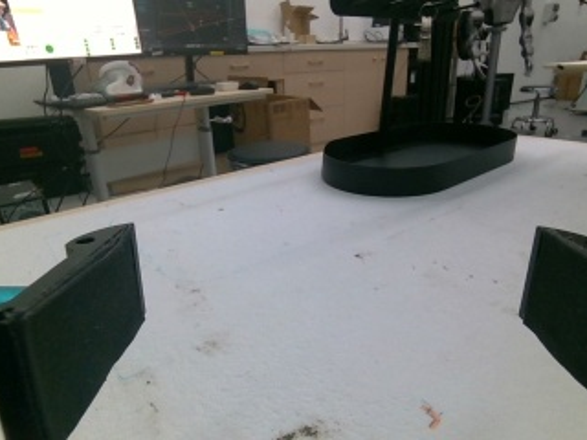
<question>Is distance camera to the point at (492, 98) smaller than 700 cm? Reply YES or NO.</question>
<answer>YES</answer>
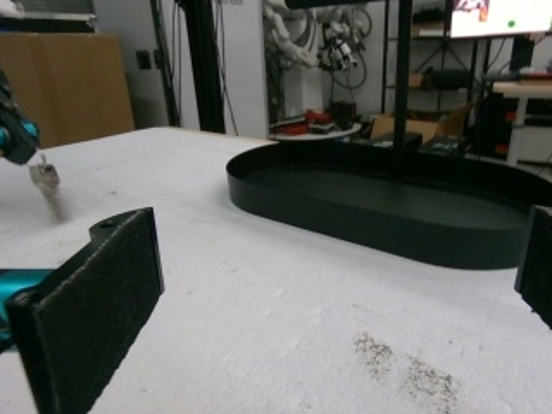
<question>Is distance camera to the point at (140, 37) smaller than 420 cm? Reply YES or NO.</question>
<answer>YES</answer>
